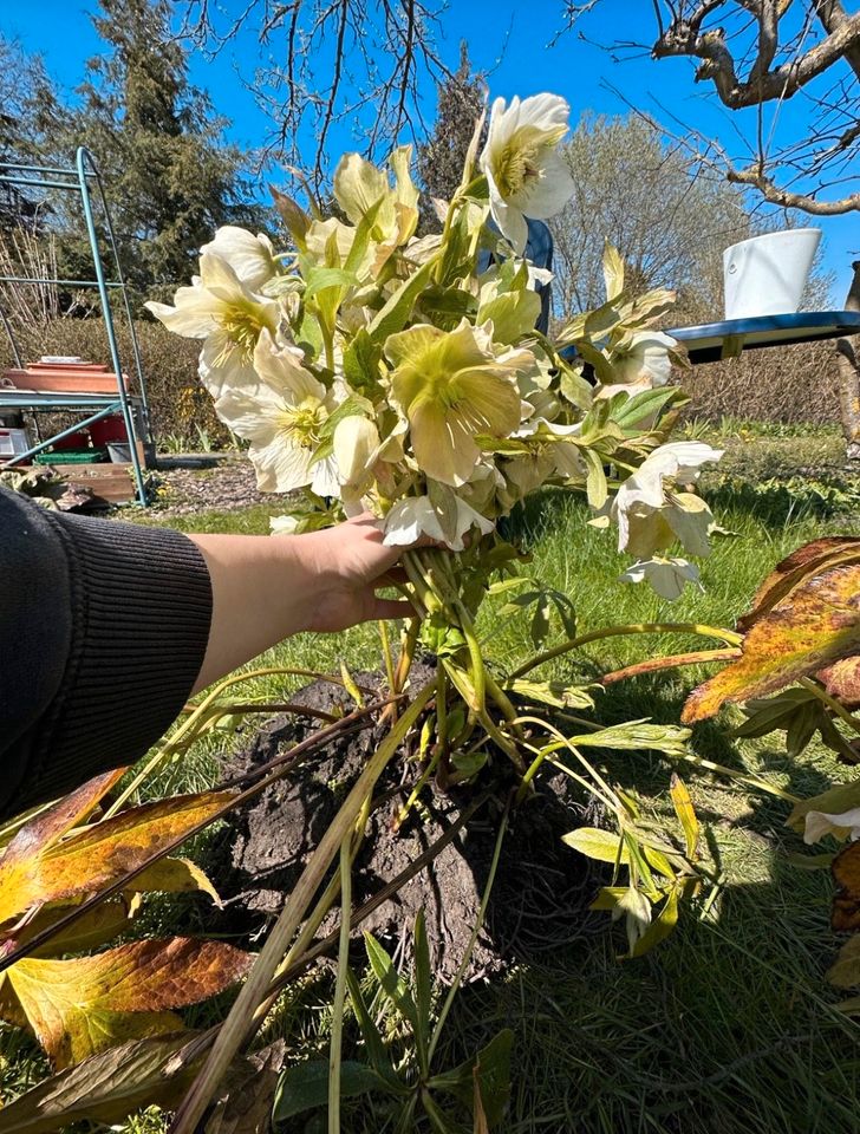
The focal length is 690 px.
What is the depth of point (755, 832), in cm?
65.1
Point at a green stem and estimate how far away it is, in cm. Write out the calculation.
Pixel: (624, 632)
Endpoints: (508, 677), (740, 634)
Span in pixels = sqrt((740 - 508)**2 + (677 - 634)**2) = 236 px
Physical span ~ 18.2 cm
Depth = focal length * physical span / span in pixels = 690 * 18.2 / 236 = 53.2 cm
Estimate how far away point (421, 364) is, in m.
0.348
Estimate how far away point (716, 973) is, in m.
0.525
